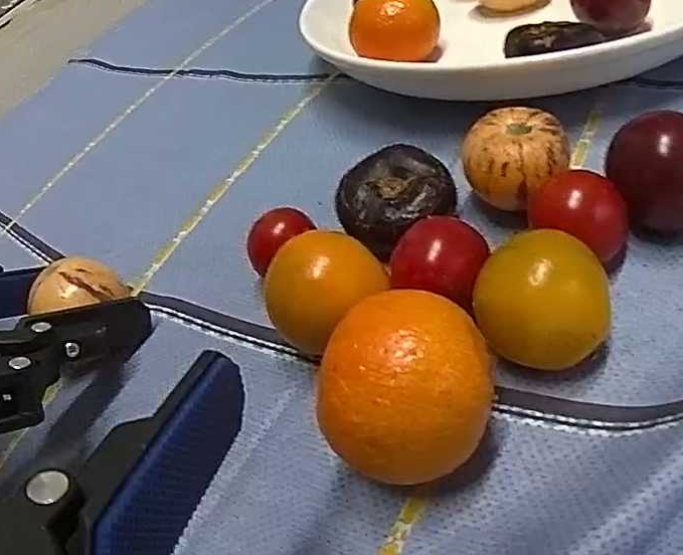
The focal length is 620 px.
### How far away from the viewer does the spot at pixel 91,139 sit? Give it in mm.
The spot at pixel 91,139 sits about 403 mm away.

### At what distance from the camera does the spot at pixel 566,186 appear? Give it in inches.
The depth is 6.9 in.

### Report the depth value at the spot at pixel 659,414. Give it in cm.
Somewhere near 14.2 cm.

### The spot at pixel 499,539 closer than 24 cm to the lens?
yes

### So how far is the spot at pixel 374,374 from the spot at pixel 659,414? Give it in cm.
7.5 cm or so.

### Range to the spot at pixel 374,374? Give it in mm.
Maybe 136 mm.

